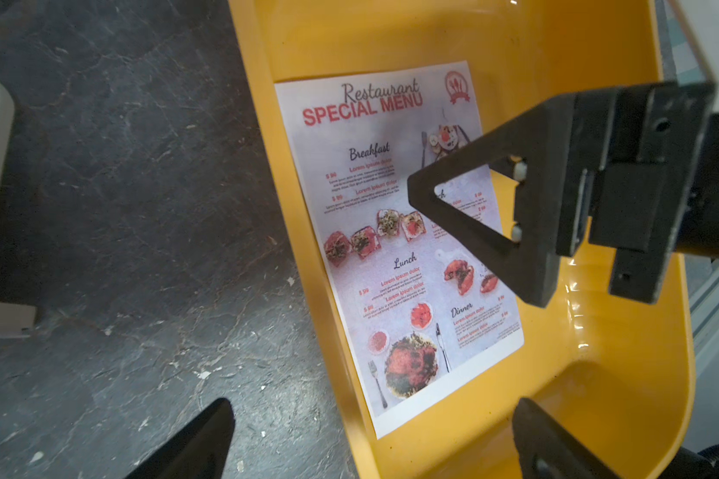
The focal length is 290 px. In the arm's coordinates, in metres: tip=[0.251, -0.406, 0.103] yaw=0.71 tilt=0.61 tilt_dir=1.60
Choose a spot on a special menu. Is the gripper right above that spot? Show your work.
Special menu: pixel (428, 310)
Spot straight below the gripper: (347, 386)
Gap right in the picture ~ 0.082 m
Gap up in the picture ~ 0.010 m
Picture right, in the arm's axes = (cos(yaw), sin(yaw)) = (cos(0.71), sin(0.71)) = (0.758, 0.652)
Picture up, in the arm's axes = (-sin(yaw), cos(yaw)) = (-0.652, 0.758)
Move = gap right * picture right + gap up * picture up = 0.082 * (0.758, 0.652) + 0.010 * (-0.652, 0.758) = (0.056, 0.061) m
New position = tip + move = (0.251, -0.406) + (0.056, 0.061) = (0.307, -0.345) m
Distance to move = sqrt(0.056**2 + 0.061**2) = 0.083 m
Lined up (within 0.02 m)? 0.083 >= 0.02, so no
